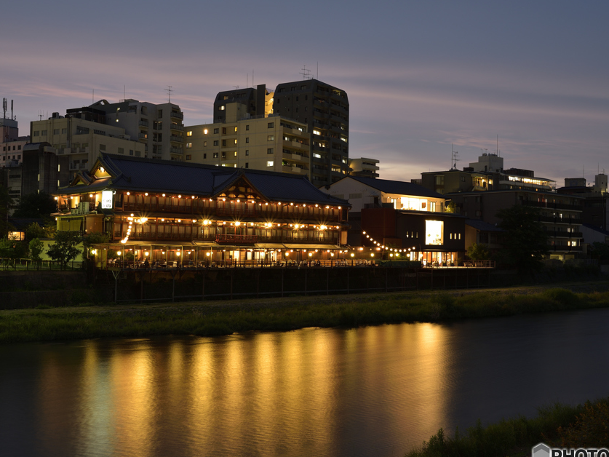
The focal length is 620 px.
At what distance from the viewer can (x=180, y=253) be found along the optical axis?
55154 mm

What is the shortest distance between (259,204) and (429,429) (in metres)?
42.5

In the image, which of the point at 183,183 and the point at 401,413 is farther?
the point at 183,183

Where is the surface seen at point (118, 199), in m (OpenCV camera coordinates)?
(-16.01, -2.48, 53.17)

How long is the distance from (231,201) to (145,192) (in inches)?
362

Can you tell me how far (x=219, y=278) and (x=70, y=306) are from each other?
13394mm

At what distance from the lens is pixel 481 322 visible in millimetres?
51114

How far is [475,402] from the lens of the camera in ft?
86.3

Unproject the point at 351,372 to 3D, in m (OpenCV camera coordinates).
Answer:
(2.36, 7.31, 31.70)

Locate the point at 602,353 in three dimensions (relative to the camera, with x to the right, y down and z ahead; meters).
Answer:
(17.68, 7.40, 37.36)

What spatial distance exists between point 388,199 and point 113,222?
35233mm

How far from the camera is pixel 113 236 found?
52632 mm

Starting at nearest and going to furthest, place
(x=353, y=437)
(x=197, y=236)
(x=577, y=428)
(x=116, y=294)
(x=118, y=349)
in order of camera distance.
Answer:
1. (x=577, y=428)
2. (x=353, y=437)
3. (x=118, y=349)
4. (x=116, y=294)
5. (x=197, y=236)

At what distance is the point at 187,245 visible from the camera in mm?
55420

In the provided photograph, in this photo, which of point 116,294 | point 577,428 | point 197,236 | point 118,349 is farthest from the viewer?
point 197,236

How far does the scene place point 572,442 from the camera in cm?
1298

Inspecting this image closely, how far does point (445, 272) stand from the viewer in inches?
2797

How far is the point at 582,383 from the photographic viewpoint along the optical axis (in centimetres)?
2952

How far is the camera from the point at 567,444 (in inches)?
519

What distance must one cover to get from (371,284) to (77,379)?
39.8 meters

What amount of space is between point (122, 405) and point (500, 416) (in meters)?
14.8

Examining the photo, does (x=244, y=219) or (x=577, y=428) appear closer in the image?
(x=577, y=428)

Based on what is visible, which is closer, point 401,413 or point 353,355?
point 401,413
